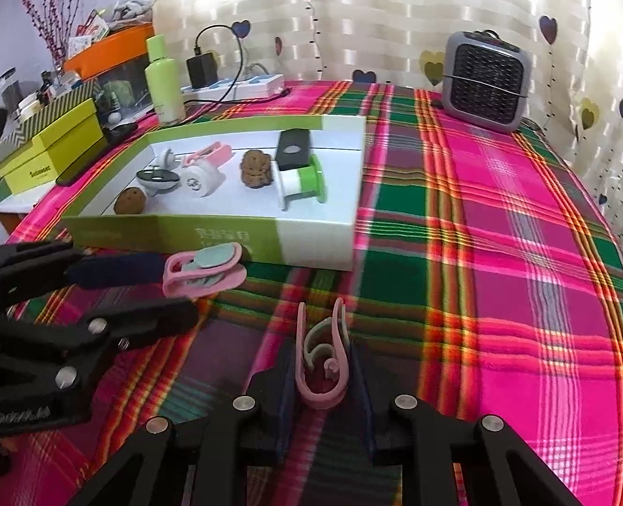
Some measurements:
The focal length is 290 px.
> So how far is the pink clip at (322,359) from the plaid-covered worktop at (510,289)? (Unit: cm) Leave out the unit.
11.9
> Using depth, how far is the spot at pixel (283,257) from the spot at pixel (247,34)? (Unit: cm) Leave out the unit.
59.8
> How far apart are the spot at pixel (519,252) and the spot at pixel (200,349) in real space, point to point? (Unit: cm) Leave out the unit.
20.7
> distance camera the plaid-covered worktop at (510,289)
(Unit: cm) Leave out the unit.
14.1
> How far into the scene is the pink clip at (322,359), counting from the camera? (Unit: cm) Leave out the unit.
11.6
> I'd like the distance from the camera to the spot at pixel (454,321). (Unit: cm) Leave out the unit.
13.2
